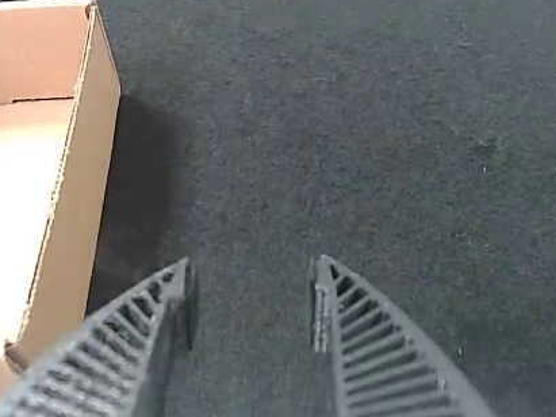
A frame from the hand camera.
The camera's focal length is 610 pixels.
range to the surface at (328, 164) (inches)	11.7
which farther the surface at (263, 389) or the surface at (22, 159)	surface at (22, 159)
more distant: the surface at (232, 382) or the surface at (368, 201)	surface at (368, 201)
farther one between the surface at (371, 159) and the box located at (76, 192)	surface at (371, 159)
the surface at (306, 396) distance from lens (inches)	9.4
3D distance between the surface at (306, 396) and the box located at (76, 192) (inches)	4.8
